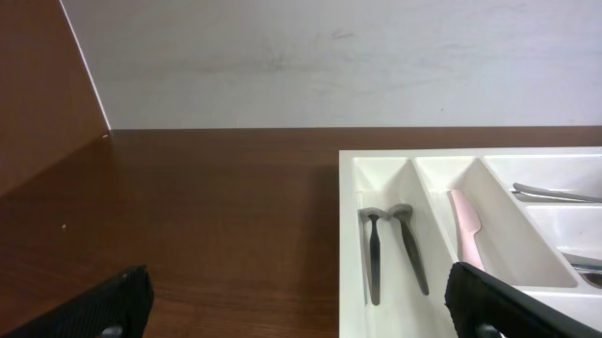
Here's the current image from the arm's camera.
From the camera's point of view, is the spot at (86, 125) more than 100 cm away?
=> no
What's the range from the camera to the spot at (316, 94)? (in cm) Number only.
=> 59.6
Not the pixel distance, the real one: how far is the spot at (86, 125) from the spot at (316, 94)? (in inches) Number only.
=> 18.8
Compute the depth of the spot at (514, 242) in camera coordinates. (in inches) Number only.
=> 11.9
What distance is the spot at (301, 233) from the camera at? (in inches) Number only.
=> 14.2
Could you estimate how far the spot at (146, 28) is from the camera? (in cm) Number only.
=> 58.2
